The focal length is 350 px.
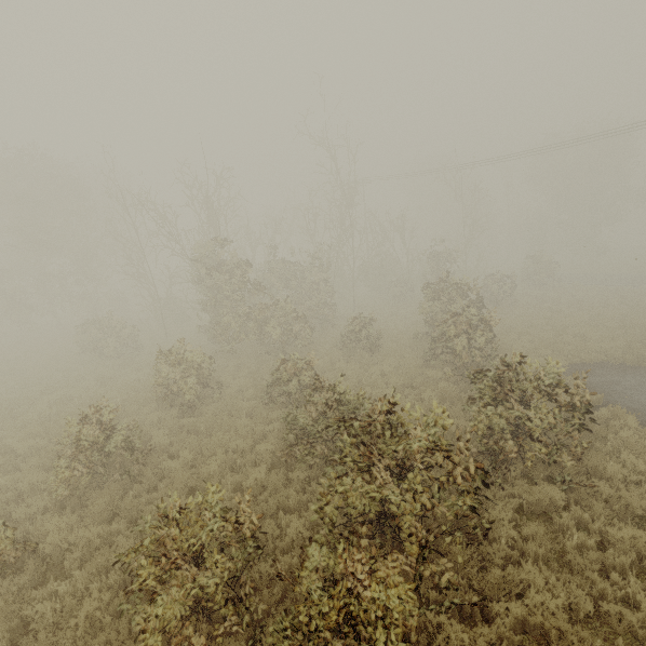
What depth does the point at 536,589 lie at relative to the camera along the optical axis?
208 inches

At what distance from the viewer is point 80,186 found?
88.5 feet

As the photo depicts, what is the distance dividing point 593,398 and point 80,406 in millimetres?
18060

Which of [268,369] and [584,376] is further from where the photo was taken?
[268,369]

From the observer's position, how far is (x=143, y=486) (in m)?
8.81

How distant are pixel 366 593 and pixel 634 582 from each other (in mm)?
4656

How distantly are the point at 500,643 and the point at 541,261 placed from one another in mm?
31594

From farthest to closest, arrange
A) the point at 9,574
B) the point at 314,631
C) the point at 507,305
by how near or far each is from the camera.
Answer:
the point at 507,305
the point at 9,574
the point at 314,631

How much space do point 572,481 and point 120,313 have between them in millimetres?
33772

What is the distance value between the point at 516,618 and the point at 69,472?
31.5 ft

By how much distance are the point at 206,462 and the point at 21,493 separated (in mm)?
4954

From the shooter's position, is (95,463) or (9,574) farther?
(95,463)

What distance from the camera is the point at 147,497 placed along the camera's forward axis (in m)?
8.49

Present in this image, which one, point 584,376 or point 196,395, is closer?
point 584,376

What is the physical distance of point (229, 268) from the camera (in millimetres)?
16634

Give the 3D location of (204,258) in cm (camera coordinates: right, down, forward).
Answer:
(-637, -346, 1841)

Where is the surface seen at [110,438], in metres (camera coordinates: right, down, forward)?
(-5.47, 2.96, 8.86)

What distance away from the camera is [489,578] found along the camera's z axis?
5603 mm

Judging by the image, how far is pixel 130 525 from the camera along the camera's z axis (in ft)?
25.2

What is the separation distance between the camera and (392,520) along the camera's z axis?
603 centimetres

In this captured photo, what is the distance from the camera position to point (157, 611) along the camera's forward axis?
4328 mm

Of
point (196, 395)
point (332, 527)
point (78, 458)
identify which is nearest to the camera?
point (332, 527)
